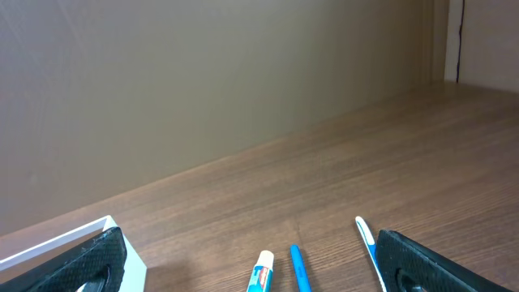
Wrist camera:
Query: Does a push to the right in the image carry the blue-and-white toothbrush located at 366,235 away from or toward the blue-and-white toothpaste tube located at 262,275?
Result: Away from.
Query: In the camera image, which way does the gripper travel when it goes straight from the blue-and-white toothbrush located at 366,235 over to the blue-and-white toothpaste tube located at 262,275: right or left?
Result: Left.
